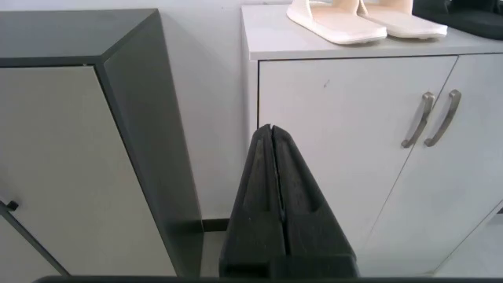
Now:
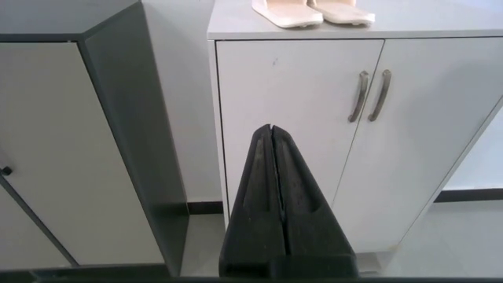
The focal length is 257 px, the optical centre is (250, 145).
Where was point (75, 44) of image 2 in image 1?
[91, 67]
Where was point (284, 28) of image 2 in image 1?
[339, 45]
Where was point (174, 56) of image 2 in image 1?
[193, 68]
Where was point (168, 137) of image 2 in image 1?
[185, 154]
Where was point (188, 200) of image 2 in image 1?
[203, 217]
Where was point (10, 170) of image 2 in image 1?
[16, 205]
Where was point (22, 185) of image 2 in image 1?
[30, 221]
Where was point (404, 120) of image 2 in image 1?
[465, 144]
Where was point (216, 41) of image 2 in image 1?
[260, 61]
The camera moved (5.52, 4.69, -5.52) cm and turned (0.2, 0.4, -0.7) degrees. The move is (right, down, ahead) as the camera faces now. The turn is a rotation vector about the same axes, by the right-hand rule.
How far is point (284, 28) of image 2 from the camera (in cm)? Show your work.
Same point in image 1: (339, 45)
Lens distortion: small
Without the rotation = (339, 45) rotated by (-0.2, -0.4, 0.7) degrees = (338, 47)
Shift in x = 338 - 284 = 54 px
Pixels from centre = 338 - 250 = 88 px
Depth = (focal length * move right - pixels from centre * move ahead) / shift = (257 * 5.52 - 88 * (-5.52)) / 54 = (1418.64 - (-485.76)) / 54 = 1904.4 / 54 = 35.3 cm
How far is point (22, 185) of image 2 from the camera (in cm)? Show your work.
Same point in image 1: (30, 221)
Lens distortion: small
Without the rotation = (30, 221) rotated by (-0.2, -0.4, 0.7) degrees = (26, 220)
Shift in y = 220 - 185 = 35 px
Pixels from centre = 220 - 145 = 75 px
Depth = (focal length * move down - pixels from centre * move ahead) / shift = (257 * 4.69 - 75 * (-5.52)) / 35 = (1205.33 - (-414)) / 35 = 1619.33 / 35 = 46.3 cm
